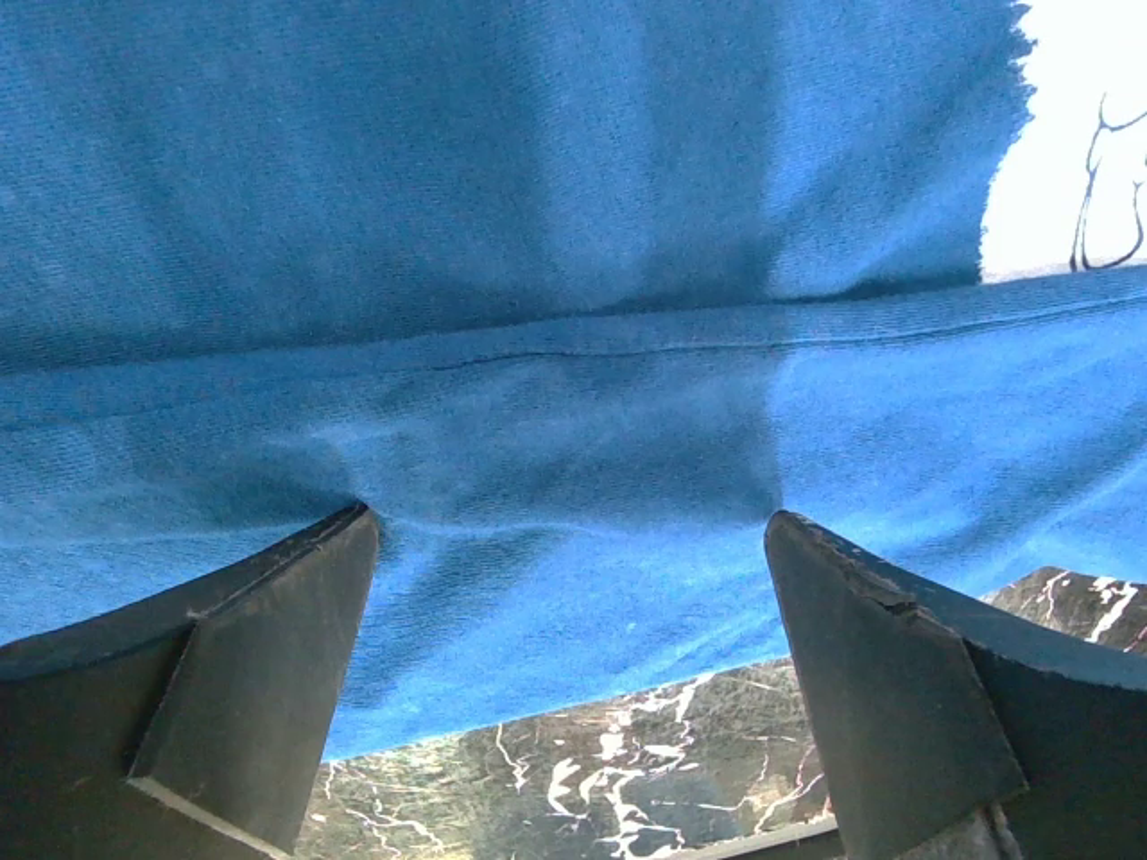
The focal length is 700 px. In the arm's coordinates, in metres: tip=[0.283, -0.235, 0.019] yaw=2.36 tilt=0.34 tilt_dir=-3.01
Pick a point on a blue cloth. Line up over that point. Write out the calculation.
Blue cloth: pixel (579, 285)
Where the gripper would land: (565, 522)
Gap right in the image ≈ 0.004 m
Gap up in the image ≈ 0.053 m
Image right, in the arm's axes = (cos(yaw), sin(yaw)) = (cos(2.36), sin(2.36)) = (-0.710, 0.704)
Image up, in the arm's axes = (-sin(yaw), cos(yaw)) = (-0.704, -0.710)
Move = gap right × image right + gap up × image up = 0.004 × (-0.710, 0.704) + 0.053 × (-0.704, -0.710) = (-0.040, -0.035) m
Target = tip + move = (0.283, -0.235) + (-0.040, -0.035) = (0.243, -0.270) m
Length of the move = √((-0.040)² + (-0.035)²) = 0.053 m
Lined up before the move (within 0.02 m)? 0.053 ≥ 0.02, so no
